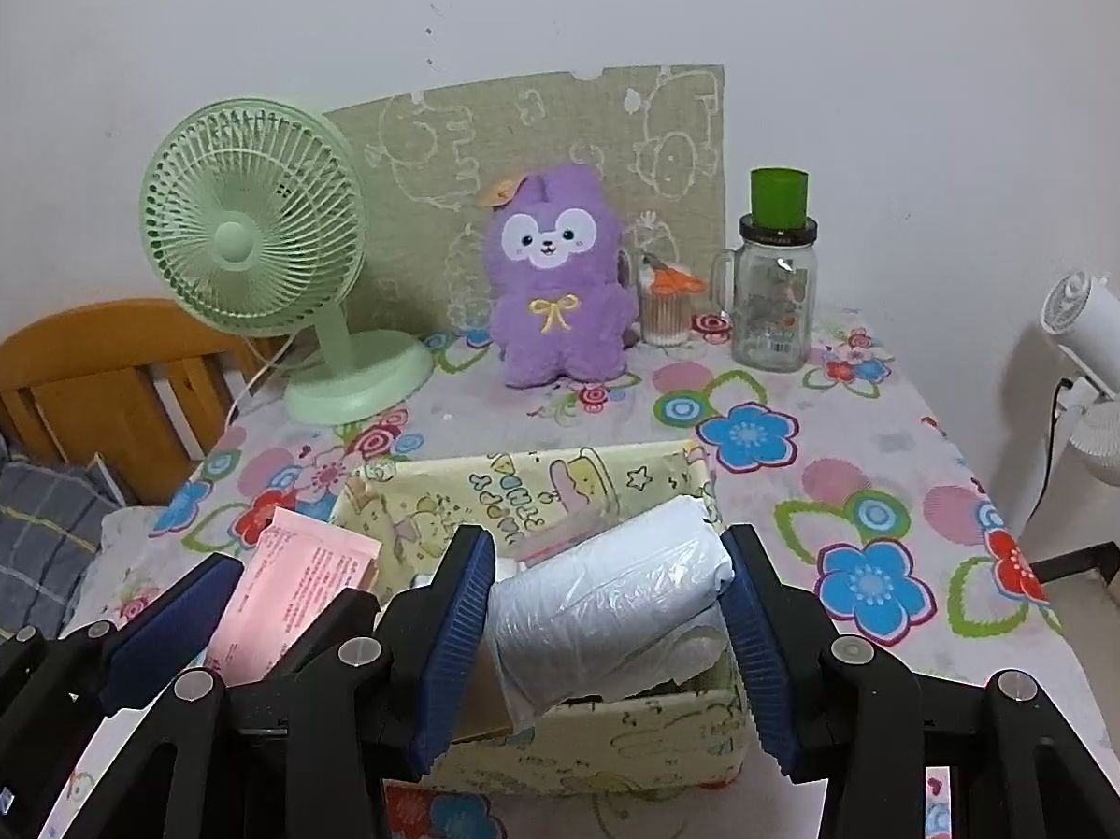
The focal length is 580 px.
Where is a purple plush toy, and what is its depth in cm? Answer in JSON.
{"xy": [560, 318], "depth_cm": 51.7}
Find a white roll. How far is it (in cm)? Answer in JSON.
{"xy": [601, 618], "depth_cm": 10.5}
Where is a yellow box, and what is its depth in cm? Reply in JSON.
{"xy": [680, 735], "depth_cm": 18.4}
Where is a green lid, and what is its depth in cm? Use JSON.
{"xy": [778, 191], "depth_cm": 45.3}
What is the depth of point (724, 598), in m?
0.106
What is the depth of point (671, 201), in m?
0.592
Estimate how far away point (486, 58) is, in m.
0.507
